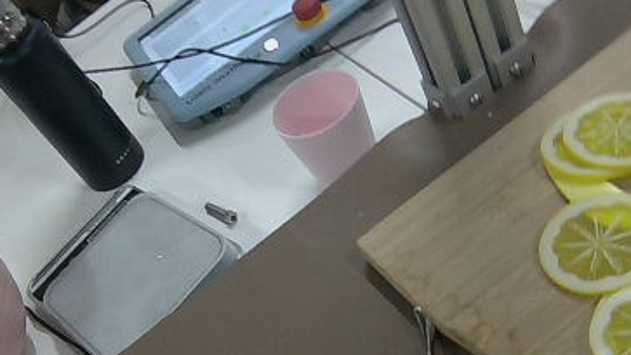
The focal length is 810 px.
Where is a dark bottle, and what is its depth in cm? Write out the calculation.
Position in the image: (26, 60)
Edge pixels: (23, 111), (78, 65)
Apparent span = √((78 - 23)² + (111 - 65)²) = 72 px
Real span ≈ 6.7 cm
Distance = focal length · real span / apparent span = 810 · 6.7 / 72 = 75.4 cm
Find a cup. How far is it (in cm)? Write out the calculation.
Position in the image: (320, 119)
Edge pixels: (292, 149), (358, 92)
Apparent span = √((358 - 292)² + (149 - 92)²) = 87 px
Real span ≈ 6.9 cm
Distance = focal length · real span / apparent span = 810 · 6.9 / 87 = 64.2 cm
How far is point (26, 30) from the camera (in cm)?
72.9
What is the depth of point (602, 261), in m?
0.39
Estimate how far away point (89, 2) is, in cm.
137.1
